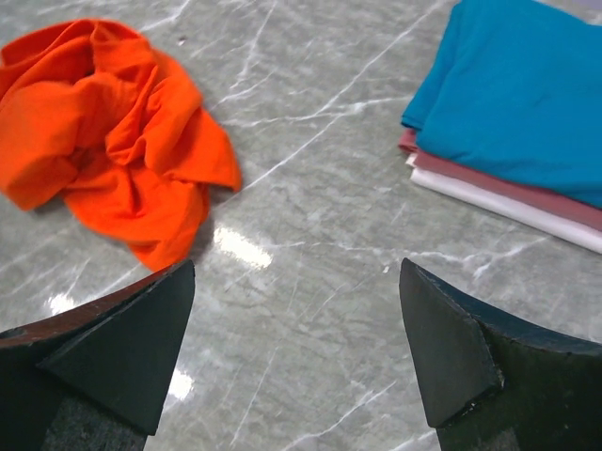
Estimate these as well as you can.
Figure out the distance from the fingertips to the orange cloth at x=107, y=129. Answer in cm. 29.4 cm.
Give me the fingertip distance to the teal blue cloth t-shirt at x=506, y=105. Answer in cm. 28.6 cm.
